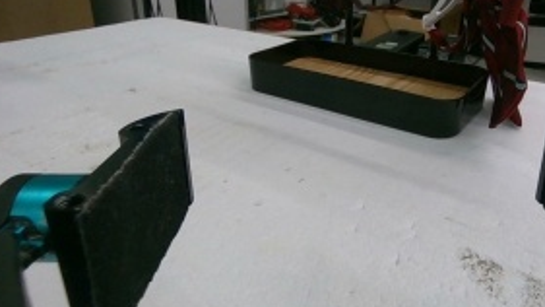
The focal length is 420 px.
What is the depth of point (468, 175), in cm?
25.4
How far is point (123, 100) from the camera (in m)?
0.368
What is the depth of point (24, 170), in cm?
25.8
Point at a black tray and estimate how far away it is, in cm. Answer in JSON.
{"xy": [423, 115], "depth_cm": 29.8}
